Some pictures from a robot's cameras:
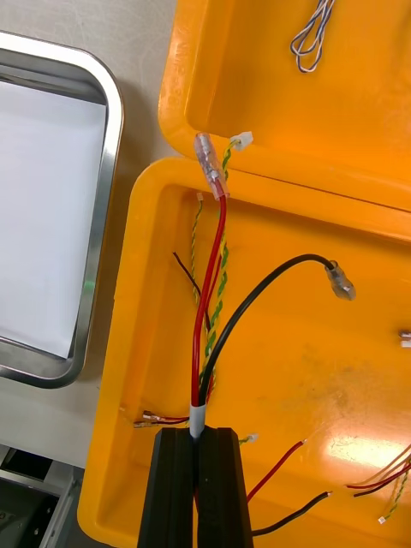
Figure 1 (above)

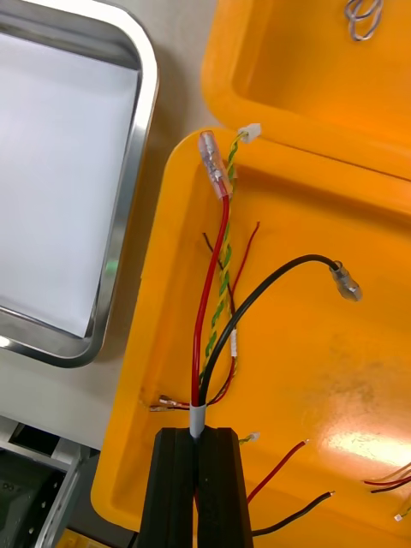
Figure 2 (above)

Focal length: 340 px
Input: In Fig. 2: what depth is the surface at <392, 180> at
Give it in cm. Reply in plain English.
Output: The range from the camera to the surface at <392, 180> is 16.7 cm.
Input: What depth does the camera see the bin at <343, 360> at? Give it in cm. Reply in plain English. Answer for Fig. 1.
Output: Relative to the camera, the bin at <343, 360> sits at a depth of 27.5 cm.
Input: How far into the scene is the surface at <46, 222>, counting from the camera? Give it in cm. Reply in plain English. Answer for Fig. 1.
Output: The surface at <46, 222> is at a depth of 27.6 cm.
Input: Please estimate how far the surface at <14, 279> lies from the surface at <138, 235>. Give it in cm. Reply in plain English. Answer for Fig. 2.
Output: A straight line from the surface at <14, 279> to the surface at <138, 235> would be 12.1 cm long.
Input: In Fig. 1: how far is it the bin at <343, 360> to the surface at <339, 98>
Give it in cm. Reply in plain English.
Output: The estimated distance from the surface at <339, 98> to the bin at <343, 360> is 19.7 cm.
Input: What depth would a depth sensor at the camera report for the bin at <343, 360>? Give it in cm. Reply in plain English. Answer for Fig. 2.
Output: The camera sees the bin at <343, 360> at a depth of 26.8 cm.
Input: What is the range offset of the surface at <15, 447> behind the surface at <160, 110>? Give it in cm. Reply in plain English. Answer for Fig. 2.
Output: The surface at <15, 447> sits deeper in the scene than the surface at <160, 110>, by 34.9 cm.
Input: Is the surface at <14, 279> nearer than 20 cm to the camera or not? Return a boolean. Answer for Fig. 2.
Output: False
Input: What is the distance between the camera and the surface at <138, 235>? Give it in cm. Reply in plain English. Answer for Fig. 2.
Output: The surface at <138, 235> sits 26.7 cm from the camera.
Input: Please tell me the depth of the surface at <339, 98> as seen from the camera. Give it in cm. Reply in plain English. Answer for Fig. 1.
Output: The depth of the surface at <339, 98> is 22.7 cm.
